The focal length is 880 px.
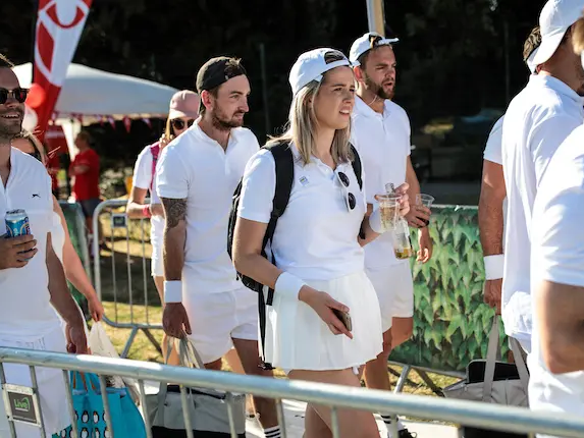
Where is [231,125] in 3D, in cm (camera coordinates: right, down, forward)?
(-33, -52, 489)

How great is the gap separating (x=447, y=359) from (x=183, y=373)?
12.3ft

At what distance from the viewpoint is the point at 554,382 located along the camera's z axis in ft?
7.34

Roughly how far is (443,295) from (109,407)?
3.11m

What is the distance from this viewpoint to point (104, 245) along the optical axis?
602 inches

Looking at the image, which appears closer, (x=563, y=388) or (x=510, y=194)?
(x=563, y=388)

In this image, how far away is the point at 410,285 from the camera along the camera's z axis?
16.8 feet

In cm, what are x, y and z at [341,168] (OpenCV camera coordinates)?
(21, -21, 373)

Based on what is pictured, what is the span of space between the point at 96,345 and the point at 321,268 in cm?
145

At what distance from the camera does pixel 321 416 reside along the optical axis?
10.9 feet

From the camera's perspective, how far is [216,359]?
16.5 feet

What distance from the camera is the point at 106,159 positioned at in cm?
2340

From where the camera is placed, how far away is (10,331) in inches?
143

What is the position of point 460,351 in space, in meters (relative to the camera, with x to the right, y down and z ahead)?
(1.12, 0.89, 5.83)

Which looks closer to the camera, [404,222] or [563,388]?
[563,388]

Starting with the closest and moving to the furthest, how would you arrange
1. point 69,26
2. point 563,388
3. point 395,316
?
point 563,388 → point 395,316 → point 69,26

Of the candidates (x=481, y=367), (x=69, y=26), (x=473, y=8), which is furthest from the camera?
(x=473, y=8)

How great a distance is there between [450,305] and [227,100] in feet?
7.02

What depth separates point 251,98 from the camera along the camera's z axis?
2024 centimetres

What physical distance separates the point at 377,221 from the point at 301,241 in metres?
0.43

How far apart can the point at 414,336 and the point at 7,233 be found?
340cm

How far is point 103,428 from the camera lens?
12.0ft

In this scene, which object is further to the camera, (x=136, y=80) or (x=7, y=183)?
(x=136, y=80)
